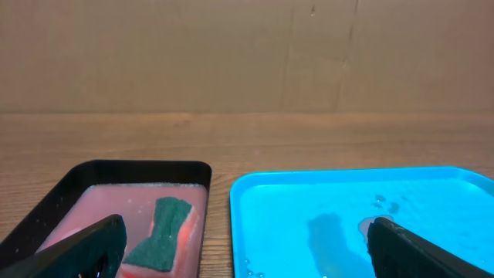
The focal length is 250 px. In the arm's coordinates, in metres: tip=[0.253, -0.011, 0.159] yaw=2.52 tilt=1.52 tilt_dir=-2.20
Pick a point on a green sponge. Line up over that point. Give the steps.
Green sponge: pixel (151, 255)
Spot straight below the gripper: below the image
Error right in the image ≈ -0.083 m
Error up in the image ≈ 0.086 m
Image right, in the arm's axes = (cos(yaw), sin(yaw)) = (cos(2.52), sin(2.52)) = (-0.813, 0.582)
Image up, in the arm's axes = (-sin(yaw), cos(yaw)) = (-0.582, -0.813)
Move = error right · image right + error up · image up = -0.083 · (-0.813, 0.582) + 0.086 · (-0.582, -0.813) = (0.017, -0.118) m
Target = tip + move = (0.253, -0.011) + (0.017, -0.118) = (0.270, -0.129) m
Distance to move = √(0.017² + (-0.118)²) = 0.119 m
Already lined up (within 0.02 m)? 0.119 ≥ 0.02, so no
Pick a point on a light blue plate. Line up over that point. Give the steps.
Light blue plate: pixel (304, 211)
Spot straight below the gripper: below the image
Error right in the image ≈ 0.085 m
Error up in the image ≈ 0.177 m
Image right, in the arm's axes = (cos(yaw), sin(yaw)) = (cos(2.52), sin(2.52)) = (-0.813, 0.582)
Image up, in the arm's axes = (-sin(yaw), cos(yaw)) = (-0.582, -0.813)
Move = error right · image right + error up · image up = 0.085 · (-0.813, 0.582) + 0.177 · (-0.582, -0.813) = (-0.172, -0.094) m
Target = tip + move = (0.253, -0.011) + (-0.172, -0.094) = (0.081, -0.105) m
Distance to move = √((-0.172)² + (-0.094)²) = 0.196 m
Already lined up (within 0.02 m)? 0.196 ≥ 0.02, so no
